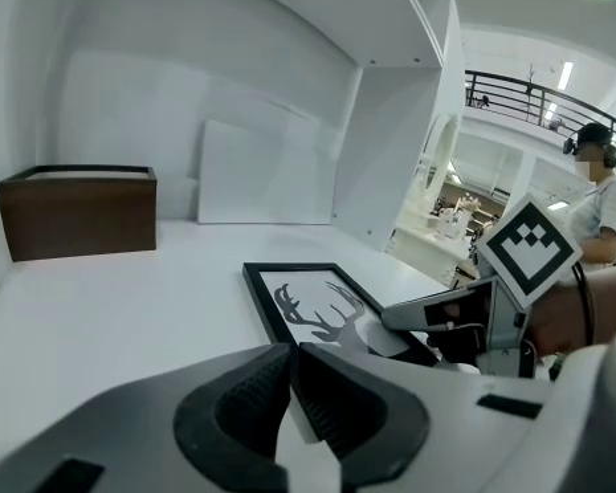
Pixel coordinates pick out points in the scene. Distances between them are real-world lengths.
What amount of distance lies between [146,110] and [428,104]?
1.968 ft

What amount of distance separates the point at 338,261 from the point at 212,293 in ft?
0.806

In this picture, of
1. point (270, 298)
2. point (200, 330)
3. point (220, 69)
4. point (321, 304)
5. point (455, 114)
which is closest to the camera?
point (200, 330)

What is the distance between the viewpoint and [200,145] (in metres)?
0.325

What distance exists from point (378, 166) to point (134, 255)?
56.1 centimetres

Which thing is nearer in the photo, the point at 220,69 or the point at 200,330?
the point at 200,330

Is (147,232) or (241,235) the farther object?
(241,235)

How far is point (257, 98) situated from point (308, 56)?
0.598 feet

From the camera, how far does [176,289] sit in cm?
18.7

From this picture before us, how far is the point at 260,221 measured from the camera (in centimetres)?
44.6

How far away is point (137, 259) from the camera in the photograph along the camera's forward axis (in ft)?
0.659

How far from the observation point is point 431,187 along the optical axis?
4.659ft

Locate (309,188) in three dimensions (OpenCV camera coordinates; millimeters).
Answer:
(5, -157, 532)

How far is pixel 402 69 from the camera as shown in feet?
1.335

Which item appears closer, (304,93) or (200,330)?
(200,330)

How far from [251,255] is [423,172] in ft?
4.002

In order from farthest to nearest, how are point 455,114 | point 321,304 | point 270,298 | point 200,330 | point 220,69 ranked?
point 455,114
point 220,69
point 321,304
point 270,298
point 200,330

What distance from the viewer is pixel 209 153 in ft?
1.079

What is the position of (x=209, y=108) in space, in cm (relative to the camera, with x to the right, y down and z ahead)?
(-18.1, -26.2, 30.5)

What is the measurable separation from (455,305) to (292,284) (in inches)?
7.06

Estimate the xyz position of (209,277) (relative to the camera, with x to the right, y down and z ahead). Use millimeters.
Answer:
(-118, 38, 224)

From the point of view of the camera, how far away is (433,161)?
1.269 m

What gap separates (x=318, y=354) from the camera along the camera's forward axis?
94 millimetres
